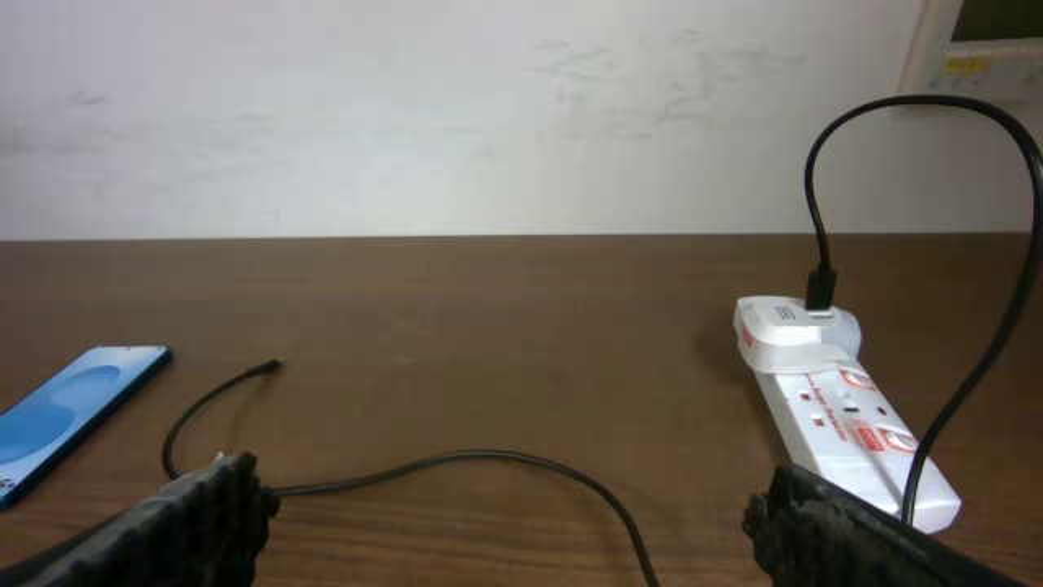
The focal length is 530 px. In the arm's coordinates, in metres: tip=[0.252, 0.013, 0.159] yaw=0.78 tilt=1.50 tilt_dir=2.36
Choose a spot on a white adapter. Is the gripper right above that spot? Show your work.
White adapter: pixel (849, 441)
Going straight down, the gripper lands: below the image
Error right in the image ~ 0.175 m
Error up in the image ~ 0.150 m
Image right, in the arm's axes = (cos(yaw), sin(yaw)) = (cos(0.78), sin(0.78)) = (0.711, 0.703)
Image up, in the arm's axes = (-sin(yaw), cos(yaw)) = (-0.703, 0.711)
Move = error right * image right + error up * image up = 0.175 * (0.711, 0.703) + 0.150 * (-0.703, 0.711) = (0.019, 0.230) m
Goal = tip + move = (0.252, 0.013) + (0.019, 0.230) = (0.271, 0.243) m
Distance to move = sqrt(0.019**2 + 0.230**2) = 0.231 m
Lined up (within 0.02 m)? 0.231 >= 0.02, so no
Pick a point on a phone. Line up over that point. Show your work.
Phone: pixel (49, 423)
Going straight down, the gripper lands: below the image
Error right in the image ~ -0.335 m
Error up in the image ~ 0.205 m
Image right, in the arm's axes = (cos(yaw), sin(yaw)) = (cos(0.78), sin(0.78)) = (0.711, 0.703)
Image up, in the arm's axes = (-sin(yaw), cos(yaw)) = (-0.703, 0.711)
Move = error right * image right + error up * image up = -0.335 * (0.711, 0.703) + 0.205 * (-0.703, 0.711) = (-0.382, -0.090) m
Goal = tip + move = (0.252, 0.013) + (-0.382, -0.090) = (-0.130, -0.077) m
Distance to move = sqrt((-0.382)**2 + (-0.090)**2) = 0.392 m
Lined up before moving (within 0.02 m)? 0.392 >= 0.02, so no
